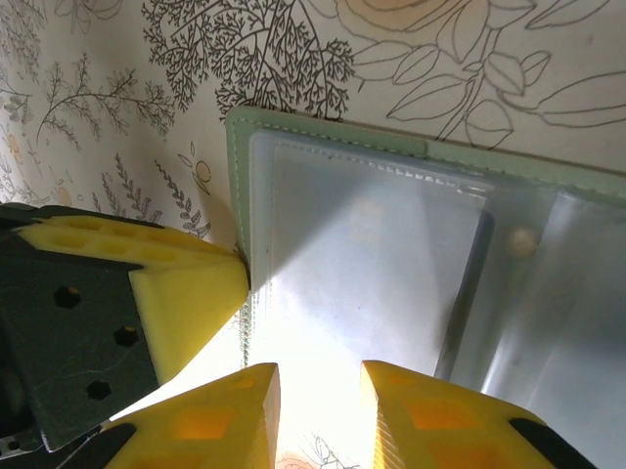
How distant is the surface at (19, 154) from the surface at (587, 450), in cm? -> About 29.7 cm.
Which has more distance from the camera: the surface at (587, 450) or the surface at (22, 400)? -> The surface at (22, 400).
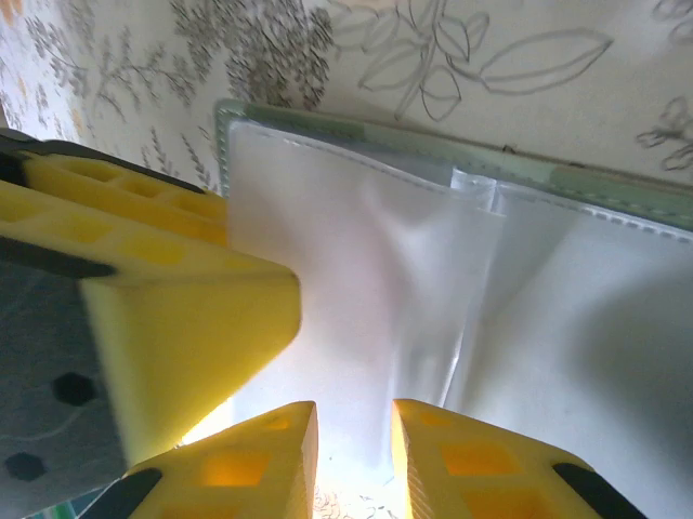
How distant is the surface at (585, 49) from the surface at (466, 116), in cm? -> About 2.2 cm.
